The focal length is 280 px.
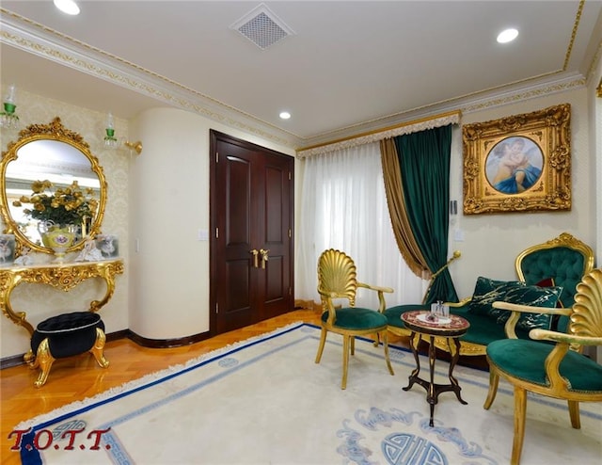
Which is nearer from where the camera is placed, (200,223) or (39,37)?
(39,37)

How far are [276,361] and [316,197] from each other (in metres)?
2.69

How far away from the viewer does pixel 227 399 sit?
6.82 ft

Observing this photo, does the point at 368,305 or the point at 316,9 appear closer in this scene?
the point at 316,9

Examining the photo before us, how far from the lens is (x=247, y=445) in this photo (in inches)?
63.9

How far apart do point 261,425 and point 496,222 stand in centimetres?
302

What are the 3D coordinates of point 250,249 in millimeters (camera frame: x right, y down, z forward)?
(-704, 243, 3953)

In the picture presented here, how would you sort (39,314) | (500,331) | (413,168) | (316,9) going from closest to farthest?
(316,9) < (500,331) < (39,314) < (413,168)

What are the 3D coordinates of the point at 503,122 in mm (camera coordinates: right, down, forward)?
(2172, -1174, 3029)

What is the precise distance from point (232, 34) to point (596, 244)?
11.2 feet

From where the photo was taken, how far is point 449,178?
11.1ft

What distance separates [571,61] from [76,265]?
489cm

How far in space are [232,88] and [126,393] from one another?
9.62 ft

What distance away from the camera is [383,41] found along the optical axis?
7.39 ft

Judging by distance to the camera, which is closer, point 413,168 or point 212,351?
point 212,351

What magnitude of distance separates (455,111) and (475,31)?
1.22 m

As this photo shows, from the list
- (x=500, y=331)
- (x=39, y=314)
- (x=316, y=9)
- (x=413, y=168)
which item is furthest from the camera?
(x=413, y=168)

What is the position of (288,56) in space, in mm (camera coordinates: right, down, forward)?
(-110, -1514, 2439)

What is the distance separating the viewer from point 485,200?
3.12 metres

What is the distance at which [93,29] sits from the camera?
83.0 inches

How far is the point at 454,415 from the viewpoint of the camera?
1.91 meters

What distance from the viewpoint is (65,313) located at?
9.38ft

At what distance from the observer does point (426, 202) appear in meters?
3.47
